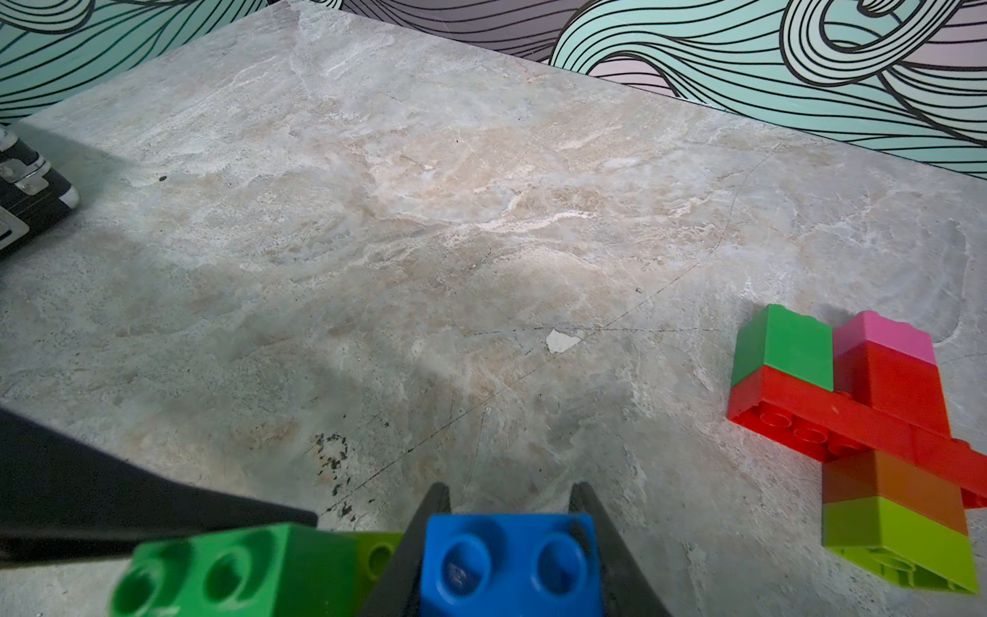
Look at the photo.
Q: Exercise: find the lateral displacement from the fingertips to the blue brick @ [511, 567]. (Unit: centimeters) Use signs: + is right.
A: 0.1
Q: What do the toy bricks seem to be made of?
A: Plastic
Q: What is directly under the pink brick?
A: A red brick
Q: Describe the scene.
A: A gripper holds a toy brick above a worn, stone-patterned grey and beige surface. More colourful bricks are joined together on the right, and a dark object is partly visible at the left edge. Behind the surface is a panel with wavy black lines over teal and purple.
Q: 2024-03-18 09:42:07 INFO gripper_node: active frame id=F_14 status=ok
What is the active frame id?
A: F_14
